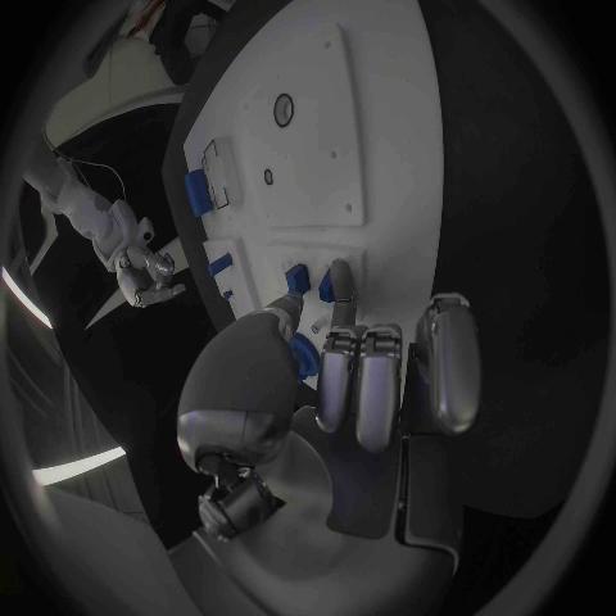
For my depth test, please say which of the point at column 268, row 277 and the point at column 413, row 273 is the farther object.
point at column 268, row 277
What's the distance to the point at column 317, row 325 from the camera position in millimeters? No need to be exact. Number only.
186
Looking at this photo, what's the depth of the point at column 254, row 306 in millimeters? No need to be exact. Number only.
275
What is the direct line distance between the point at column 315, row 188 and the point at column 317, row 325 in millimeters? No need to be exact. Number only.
109
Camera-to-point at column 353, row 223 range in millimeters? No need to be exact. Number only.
112
